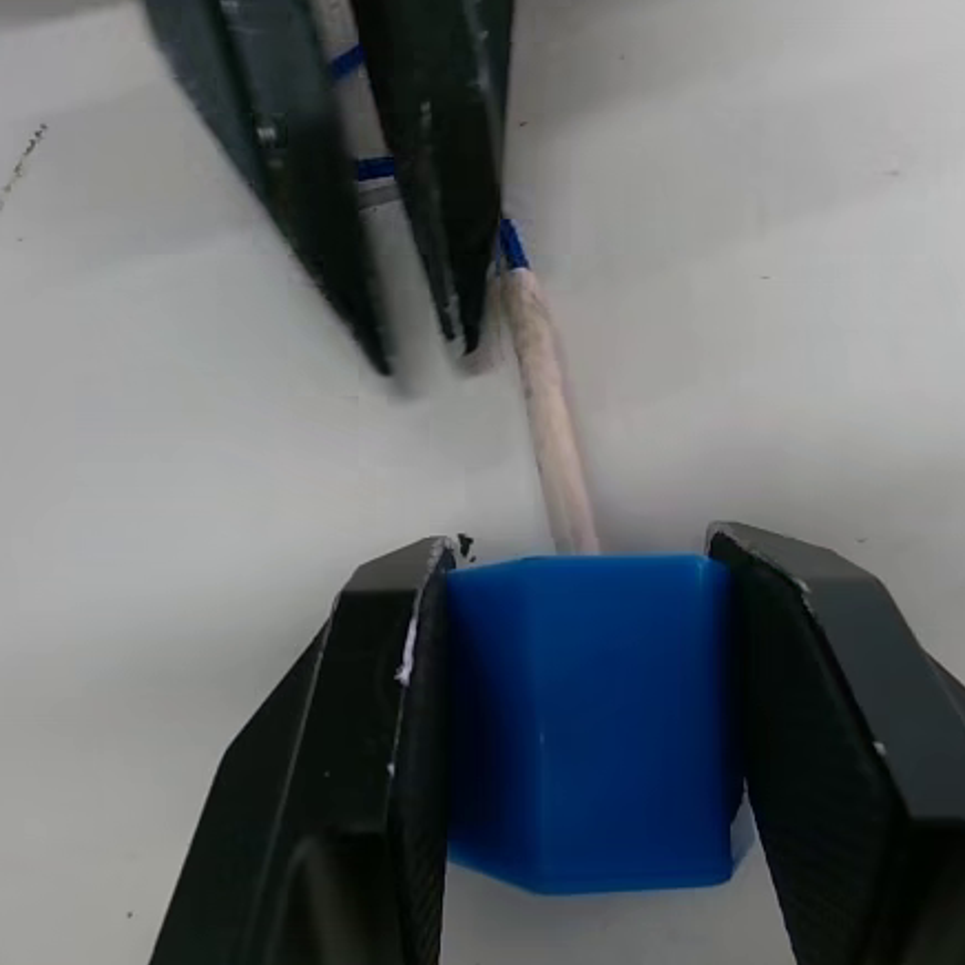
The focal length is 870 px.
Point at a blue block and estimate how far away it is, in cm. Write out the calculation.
Position in the image: (592, 758)
Edge pixels: (589, 558), (592, 890)
Size in pixels = √((592 − 589)² + (890 − 558)²) = 332 px
Actual size ≈ 2.9 cm
Depth = focal length × actual size / size in pixels = 870 × 2.9 / 332 = 7.6 cm
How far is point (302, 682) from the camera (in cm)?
7.2
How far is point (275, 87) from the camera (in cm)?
8.3
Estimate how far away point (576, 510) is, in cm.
10.3
